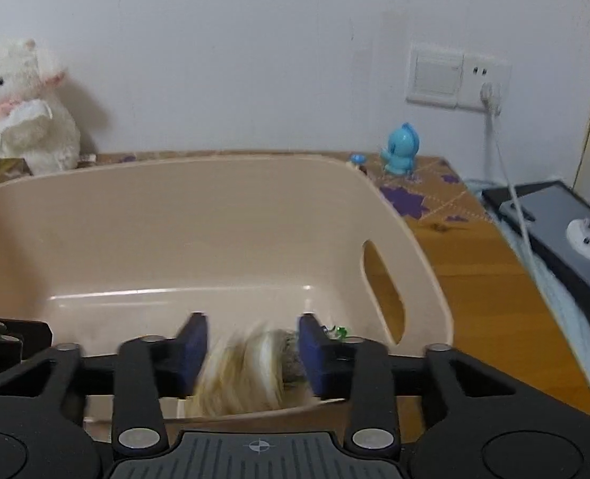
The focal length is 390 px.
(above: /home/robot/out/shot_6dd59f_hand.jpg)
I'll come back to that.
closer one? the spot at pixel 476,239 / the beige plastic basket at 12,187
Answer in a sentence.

It's the beige plastic basket at 12,187.

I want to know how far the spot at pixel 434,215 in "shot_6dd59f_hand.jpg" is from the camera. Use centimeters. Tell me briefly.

Depth: 44.6cm.

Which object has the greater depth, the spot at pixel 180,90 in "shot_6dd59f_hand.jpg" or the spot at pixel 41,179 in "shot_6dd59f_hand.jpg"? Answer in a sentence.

That's the spot at pixel 180,90 in "shot_6dd59f_hand.jpg".

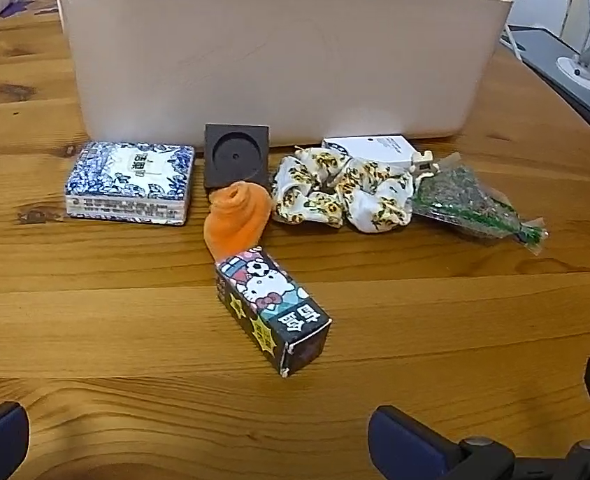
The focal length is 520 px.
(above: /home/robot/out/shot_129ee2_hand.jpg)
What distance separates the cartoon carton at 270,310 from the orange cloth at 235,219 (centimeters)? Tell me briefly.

4.4cm

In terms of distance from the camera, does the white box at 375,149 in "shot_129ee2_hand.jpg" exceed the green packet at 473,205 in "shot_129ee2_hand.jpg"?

Yes

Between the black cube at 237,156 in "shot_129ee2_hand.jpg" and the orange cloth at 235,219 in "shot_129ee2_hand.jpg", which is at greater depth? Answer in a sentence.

My answer is the black cube.

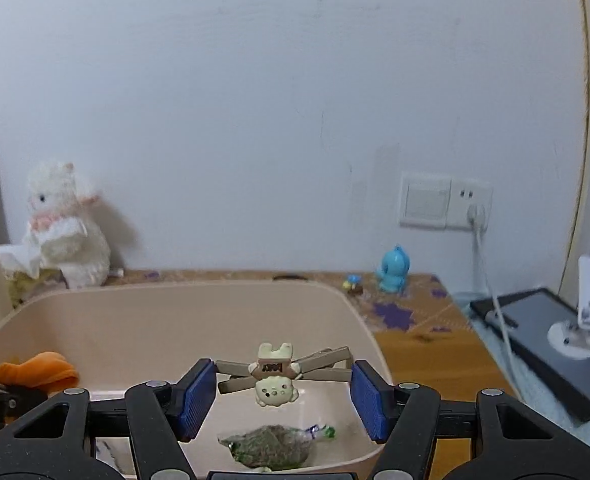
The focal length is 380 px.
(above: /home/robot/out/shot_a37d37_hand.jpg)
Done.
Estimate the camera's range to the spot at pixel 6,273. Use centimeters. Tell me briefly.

Looks like 42.4cm.

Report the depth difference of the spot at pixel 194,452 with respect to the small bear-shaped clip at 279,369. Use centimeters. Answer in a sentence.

I'd say 13.2cm.

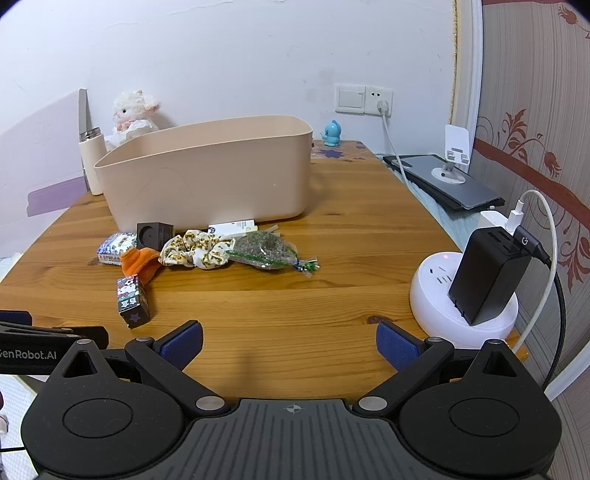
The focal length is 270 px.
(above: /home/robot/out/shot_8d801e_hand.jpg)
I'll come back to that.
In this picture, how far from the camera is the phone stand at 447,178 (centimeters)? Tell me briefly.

Maybe 60.3cm.

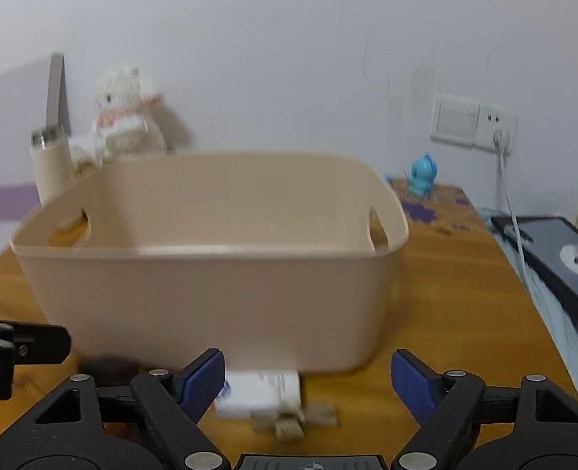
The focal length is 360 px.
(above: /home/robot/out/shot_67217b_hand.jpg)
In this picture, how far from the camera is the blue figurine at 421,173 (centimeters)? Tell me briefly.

Around 57.2cm.

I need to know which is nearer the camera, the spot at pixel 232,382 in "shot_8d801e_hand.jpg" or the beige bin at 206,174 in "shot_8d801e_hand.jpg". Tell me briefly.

the spot at pixel 232,382 in "shot_8d801e_hand.jpg"

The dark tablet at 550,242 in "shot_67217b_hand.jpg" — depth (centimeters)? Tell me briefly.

Roughly 52.2cm.

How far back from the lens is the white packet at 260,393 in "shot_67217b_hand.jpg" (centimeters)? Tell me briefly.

About 22.8cm.

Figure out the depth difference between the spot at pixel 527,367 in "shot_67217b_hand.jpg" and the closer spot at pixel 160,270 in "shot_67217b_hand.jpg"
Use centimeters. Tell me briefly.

Something like 6.0cm.

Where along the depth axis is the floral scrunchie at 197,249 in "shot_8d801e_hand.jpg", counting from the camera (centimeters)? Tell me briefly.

27.8cm.

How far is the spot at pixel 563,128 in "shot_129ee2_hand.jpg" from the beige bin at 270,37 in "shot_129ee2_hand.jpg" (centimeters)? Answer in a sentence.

My estimate is 32.9cm.

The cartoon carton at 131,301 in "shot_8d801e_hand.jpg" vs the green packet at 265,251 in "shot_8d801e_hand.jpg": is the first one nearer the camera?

Yes

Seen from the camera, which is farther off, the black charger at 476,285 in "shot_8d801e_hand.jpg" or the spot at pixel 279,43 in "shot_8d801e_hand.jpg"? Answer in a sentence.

It's the spot at pixel 279,43 in "shot_8d801e_hand.jpg".

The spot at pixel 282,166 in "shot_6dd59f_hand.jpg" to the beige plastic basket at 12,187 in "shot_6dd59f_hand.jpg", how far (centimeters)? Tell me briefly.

Around 21.0cm, point to point.

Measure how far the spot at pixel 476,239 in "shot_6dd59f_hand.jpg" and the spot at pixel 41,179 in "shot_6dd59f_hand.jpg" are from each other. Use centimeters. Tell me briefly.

42.4cm

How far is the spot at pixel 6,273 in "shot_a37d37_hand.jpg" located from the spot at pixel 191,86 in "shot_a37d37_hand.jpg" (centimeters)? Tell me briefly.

About 39.9cm.

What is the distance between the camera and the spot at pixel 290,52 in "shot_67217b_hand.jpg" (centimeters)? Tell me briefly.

58.6cm.

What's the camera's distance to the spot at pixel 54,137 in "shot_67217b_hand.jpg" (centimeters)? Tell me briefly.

Depth: 42.4cm.

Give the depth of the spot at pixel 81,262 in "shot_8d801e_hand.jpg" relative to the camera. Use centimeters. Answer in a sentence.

The depth is 29.7cm.

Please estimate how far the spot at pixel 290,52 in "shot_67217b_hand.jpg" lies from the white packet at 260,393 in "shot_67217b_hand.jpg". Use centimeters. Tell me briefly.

About 55.9cm apart.

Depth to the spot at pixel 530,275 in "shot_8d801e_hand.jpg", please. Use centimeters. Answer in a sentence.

It's roughly 49.2cm from the lens.

